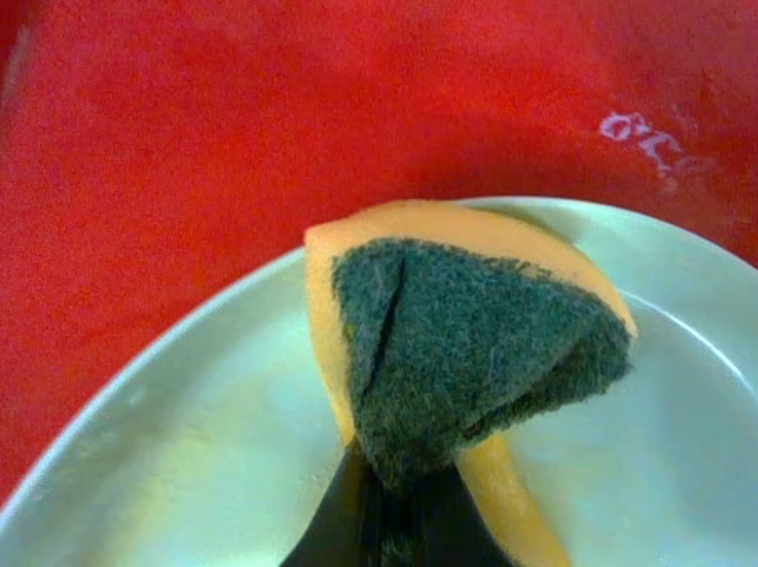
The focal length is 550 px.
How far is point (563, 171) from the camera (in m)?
0.123
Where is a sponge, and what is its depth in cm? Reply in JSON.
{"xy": [474, 326], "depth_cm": 7.9}
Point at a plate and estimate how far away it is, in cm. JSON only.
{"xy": [733, 464], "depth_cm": 11.8}
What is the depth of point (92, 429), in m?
0.093
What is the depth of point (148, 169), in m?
0.101
